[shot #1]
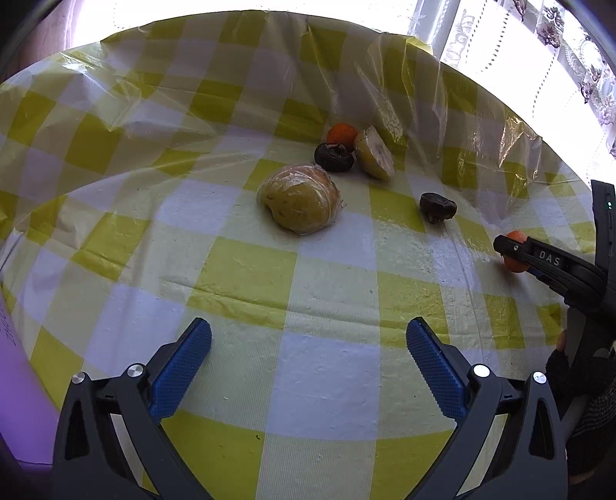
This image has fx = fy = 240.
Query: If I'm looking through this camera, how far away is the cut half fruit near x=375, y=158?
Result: About 21.9 centimetres.
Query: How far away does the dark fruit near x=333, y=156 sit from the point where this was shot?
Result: About 22.5 centimetres.
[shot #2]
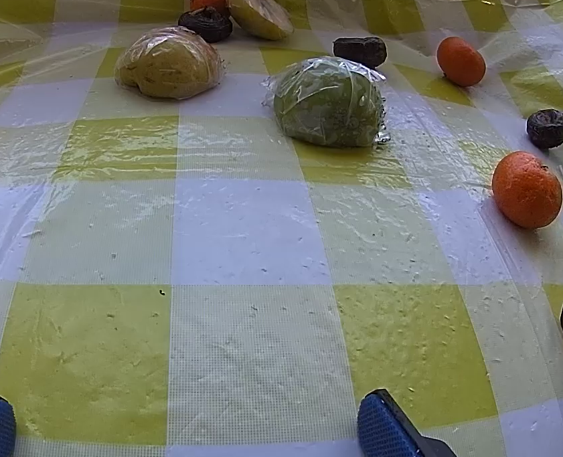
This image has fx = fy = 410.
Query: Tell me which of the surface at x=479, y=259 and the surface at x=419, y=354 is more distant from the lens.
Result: The surface at x=479, y=259.
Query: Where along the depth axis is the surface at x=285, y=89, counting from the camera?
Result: About 21.1 centimetres.
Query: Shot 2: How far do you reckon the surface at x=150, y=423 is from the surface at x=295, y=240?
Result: About 8.8 centimetres.
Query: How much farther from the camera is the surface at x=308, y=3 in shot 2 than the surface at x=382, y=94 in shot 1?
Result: 12.5 centimetres.
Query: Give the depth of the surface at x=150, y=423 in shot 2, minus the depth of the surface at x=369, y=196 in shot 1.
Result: -11.9 centimetres.
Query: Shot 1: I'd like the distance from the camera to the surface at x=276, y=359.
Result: About 11.5 centimetres.
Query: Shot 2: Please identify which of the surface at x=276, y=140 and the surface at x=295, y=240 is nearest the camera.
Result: The surface at x=295, y=240.
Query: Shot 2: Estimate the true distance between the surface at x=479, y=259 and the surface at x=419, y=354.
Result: About 6.6 centimetres.
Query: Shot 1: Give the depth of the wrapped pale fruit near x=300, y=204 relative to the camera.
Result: About 16.0 centimetres.
